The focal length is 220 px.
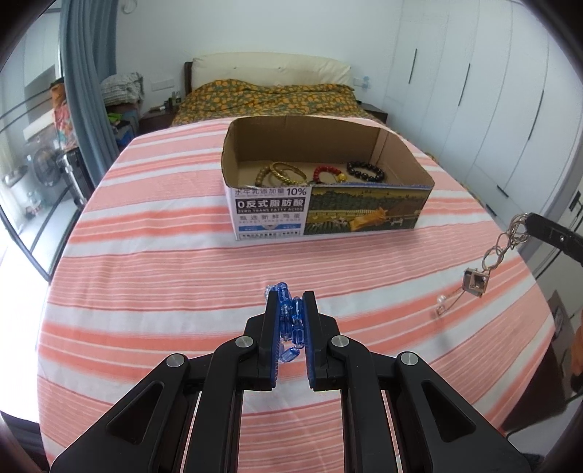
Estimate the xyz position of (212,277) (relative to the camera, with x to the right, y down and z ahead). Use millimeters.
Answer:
(-86, 41, 237)

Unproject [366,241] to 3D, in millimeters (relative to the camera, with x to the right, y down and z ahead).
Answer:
(105, 1, 295)

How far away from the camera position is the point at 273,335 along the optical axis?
3.26 inches

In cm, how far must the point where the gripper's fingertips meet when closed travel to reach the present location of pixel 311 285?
11.7

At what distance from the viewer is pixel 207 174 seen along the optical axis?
37.6 cm

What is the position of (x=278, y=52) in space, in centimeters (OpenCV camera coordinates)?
(-11.4, -190.3, 168.1)

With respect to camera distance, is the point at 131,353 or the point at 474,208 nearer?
the point at 131,353

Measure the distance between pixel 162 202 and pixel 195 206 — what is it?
63mm

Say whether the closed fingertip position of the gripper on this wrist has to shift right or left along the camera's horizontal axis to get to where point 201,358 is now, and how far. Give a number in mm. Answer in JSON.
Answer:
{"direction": "left", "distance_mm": 33}

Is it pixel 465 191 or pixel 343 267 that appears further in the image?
pixel 465 191

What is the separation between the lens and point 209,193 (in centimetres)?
33.8

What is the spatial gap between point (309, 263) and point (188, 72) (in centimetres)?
236.8

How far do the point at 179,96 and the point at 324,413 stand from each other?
2.634m

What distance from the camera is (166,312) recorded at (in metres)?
0.201

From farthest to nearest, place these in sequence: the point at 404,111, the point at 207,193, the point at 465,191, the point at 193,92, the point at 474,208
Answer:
the point at 404,111, the point at 193,92, the point at 465,191, the point at 474,208, the point at 207,193

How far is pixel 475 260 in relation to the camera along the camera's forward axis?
0.287 meters

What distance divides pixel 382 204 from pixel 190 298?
25.5 centimetres

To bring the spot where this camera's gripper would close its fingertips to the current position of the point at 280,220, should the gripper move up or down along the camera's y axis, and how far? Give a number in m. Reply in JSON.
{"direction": "up", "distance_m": 0.059}

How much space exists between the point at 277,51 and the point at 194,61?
836 millimetres

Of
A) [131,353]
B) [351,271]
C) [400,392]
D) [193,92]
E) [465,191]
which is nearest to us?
[400,392]

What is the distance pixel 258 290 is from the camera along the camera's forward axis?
234 mm

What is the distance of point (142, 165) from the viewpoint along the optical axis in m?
0.400

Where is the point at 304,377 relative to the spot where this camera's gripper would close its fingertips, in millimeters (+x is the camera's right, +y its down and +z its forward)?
(13, 87, 44)

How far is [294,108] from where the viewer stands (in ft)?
5.566

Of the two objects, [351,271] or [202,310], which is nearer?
[202,310]

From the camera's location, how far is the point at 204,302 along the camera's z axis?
0.216 meters

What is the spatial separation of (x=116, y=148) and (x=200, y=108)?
2.628 feet
